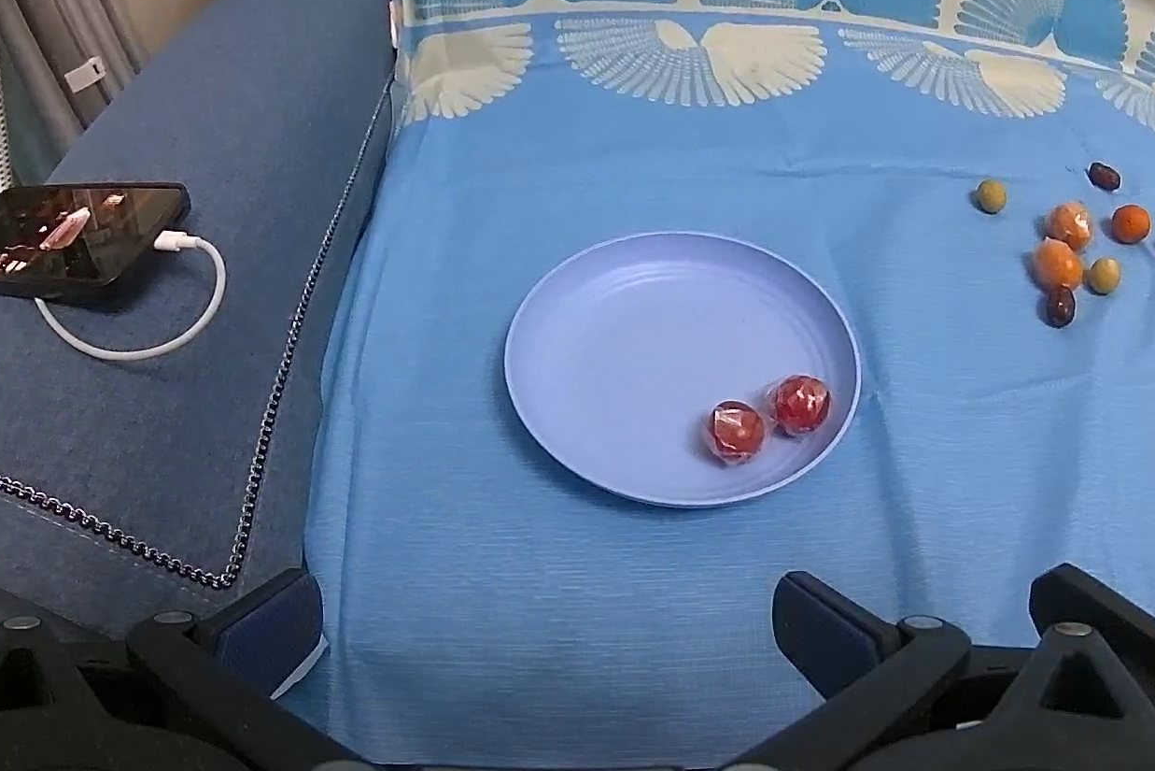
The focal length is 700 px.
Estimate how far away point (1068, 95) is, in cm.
54.5
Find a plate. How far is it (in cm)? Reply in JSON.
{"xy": [647, 330], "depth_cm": 41.3}
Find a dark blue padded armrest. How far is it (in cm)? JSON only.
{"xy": [103, 494], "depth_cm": 23.5}
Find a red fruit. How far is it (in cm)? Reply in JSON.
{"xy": [797, 402], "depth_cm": 34.7}
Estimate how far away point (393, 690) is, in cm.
30.4
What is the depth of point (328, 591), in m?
0.32
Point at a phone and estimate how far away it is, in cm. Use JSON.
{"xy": [40, 241], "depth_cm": 27.2}
